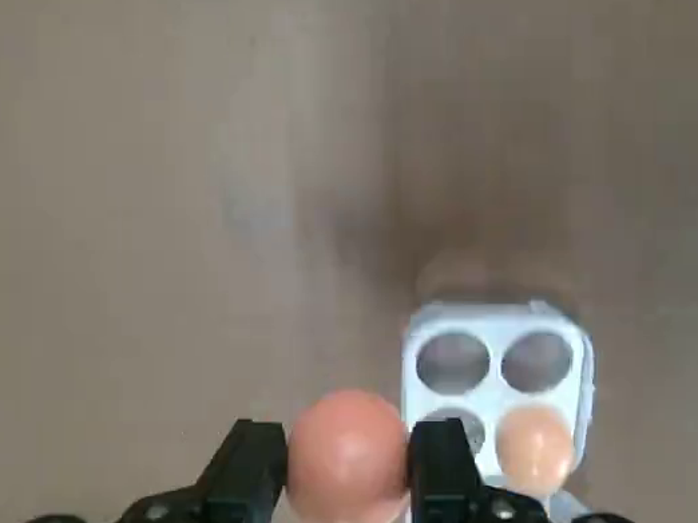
distance camera the spot at (678, 520)
Roughly is fine.
about 33 cm
what depth is the spot at (576, 277) at
Roughly is fine.
about 29 cm
How far does the spot at (504, 412) lie from the point of view of this shot? Roughly is fine.
about 28 cm
What is the distance between the camera and the spot at (157, 214)? Roughly is fine.
about 30 cm
I'd like the distance from the camera to the spot at (150, 448). Roughly is fine.
about 33 cm
